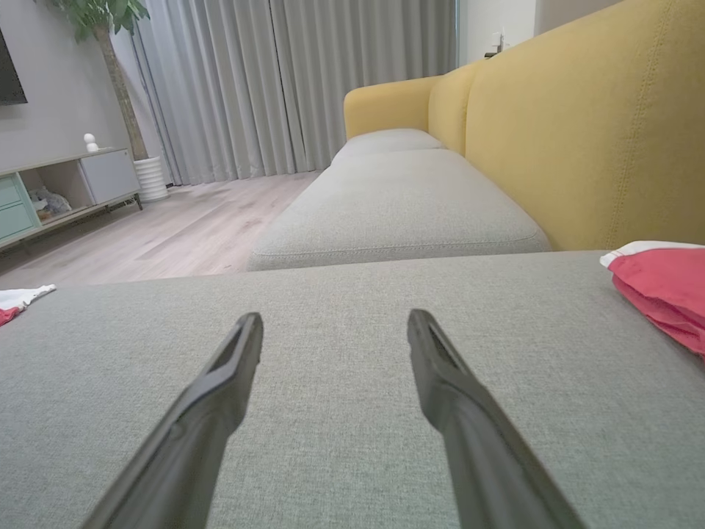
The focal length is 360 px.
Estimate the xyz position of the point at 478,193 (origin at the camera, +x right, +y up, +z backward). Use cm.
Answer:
(26.8, 15.0, -80.5)

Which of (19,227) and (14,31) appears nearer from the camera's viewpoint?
(19,227)

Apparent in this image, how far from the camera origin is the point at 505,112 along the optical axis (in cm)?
101.8

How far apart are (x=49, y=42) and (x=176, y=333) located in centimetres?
340.3

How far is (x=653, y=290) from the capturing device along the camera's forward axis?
28.9 centimetres

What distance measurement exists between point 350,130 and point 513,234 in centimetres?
246.3

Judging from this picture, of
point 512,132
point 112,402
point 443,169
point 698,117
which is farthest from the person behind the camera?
point 443,169

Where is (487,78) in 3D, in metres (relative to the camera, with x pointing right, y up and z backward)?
(0.434, 0.597, -1.230)

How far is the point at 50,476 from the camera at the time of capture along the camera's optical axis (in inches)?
7.80

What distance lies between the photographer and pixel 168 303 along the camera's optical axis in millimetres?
398

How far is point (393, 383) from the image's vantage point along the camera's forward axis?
0.24 metres

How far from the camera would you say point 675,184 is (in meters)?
0.52

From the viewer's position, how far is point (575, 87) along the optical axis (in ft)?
2.11

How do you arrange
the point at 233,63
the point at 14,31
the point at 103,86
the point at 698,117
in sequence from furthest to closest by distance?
the point at 233,63 → the point at 103,86 → the point at 14,31 → the point at 698,117

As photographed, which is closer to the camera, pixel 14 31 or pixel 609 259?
pixel 609 259

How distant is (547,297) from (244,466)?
291 mm

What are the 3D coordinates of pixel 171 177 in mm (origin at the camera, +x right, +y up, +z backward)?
(-1965, 944, -3879)

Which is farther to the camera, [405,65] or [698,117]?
[405,65]

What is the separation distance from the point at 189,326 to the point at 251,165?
3.73 metres

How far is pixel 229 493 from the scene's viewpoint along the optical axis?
182mm

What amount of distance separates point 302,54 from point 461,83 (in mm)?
2293

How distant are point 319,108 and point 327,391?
368.0cm

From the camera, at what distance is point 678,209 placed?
530 millimetres
